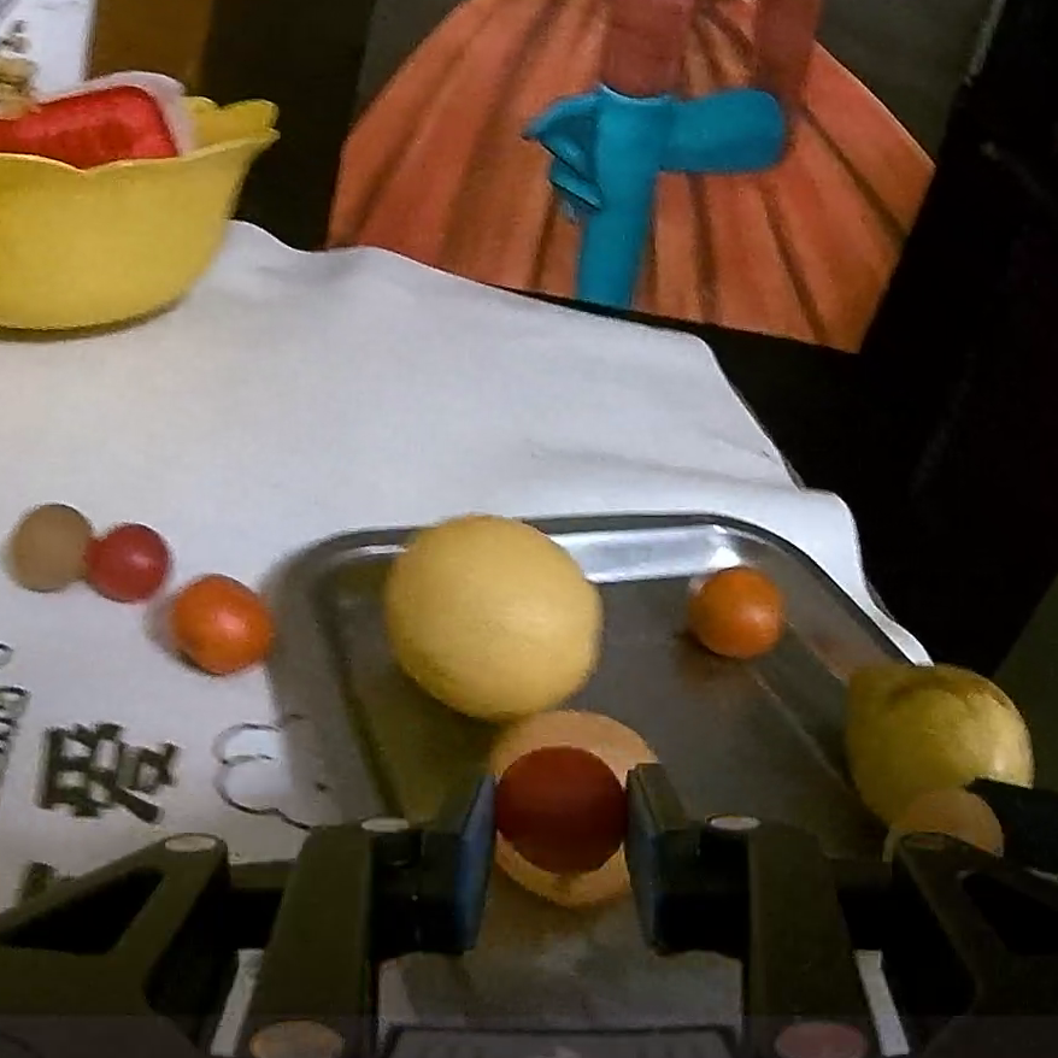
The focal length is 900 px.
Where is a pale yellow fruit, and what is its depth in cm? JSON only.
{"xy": [493, 617], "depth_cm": 22.9}
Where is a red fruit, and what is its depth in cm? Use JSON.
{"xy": [131, 557], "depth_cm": 24.8}
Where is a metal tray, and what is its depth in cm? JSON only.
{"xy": [747, 736], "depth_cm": 27.4}
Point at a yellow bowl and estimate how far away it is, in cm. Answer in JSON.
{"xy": [31, 242], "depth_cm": 31.9}
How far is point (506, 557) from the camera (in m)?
0.236
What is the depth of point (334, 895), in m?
0.085
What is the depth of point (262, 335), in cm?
42.8
